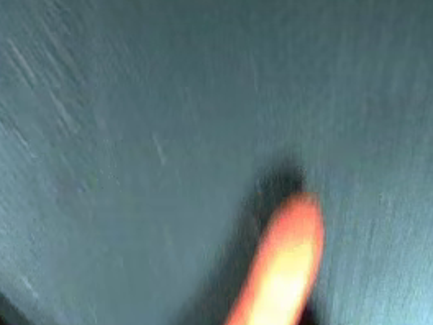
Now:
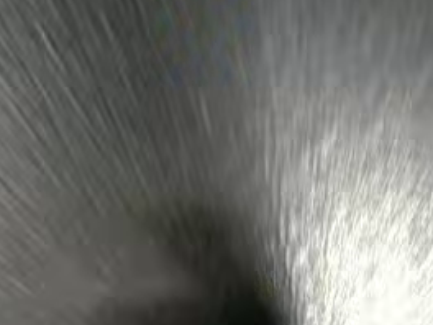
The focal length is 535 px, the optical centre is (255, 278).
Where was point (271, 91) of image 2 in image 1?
out of view
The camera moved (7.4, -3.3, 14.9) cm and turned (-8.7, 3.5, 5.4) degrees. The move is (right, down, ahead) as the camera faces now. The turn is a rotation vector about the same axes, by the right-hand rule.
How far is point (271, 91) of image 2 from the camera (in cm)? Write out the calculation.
In image 1: out of view, so can't triangulate
Depth ≈ 6.2 cm
